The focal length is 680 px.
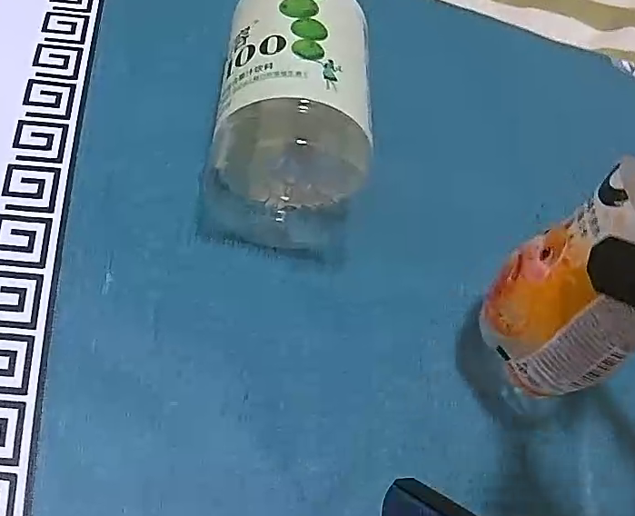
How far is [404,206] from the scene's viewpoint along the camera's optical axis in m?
0.314

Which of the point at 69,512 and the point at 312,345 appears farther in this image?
the point at 312,345

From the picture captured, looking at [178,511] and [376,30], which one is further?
[376,30]

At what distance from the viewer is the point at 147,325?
24.0 centimetres

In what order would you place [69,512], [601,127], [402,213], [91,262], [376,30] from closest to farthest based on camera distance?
[69,512]
[91,262]
[402,213]
[376,30]
[601,127]

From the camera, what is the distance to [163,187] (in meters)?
0.273

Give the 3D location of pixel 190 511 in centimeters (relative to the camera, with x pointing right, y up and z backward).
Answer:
(-4.1, -8.4, -21.2)

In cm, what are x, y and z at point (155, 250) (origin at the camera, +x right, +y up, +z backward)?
(-6.2, 0.3, -25.7)

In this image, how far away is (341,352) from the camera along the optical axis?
10.39 inches

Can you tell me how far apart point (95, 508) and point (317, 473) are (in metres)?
0.080

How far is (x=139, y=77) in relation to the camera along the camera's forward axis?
0.985 feet

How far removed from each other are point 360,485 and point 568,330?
3.69 inches

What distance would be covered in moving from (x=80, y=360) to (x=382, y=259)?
135 millimetres

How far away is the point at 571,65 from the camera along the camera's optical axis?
448 mm

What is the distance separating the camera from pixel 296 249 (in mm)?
280

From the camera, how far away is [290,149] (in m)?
0.249

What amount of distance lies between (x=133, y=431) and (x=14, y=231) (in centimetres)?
9.0

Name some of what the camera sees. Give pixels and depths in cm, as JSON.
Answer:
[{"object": "blue table", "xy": [225, 383], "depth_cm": 24.0}]
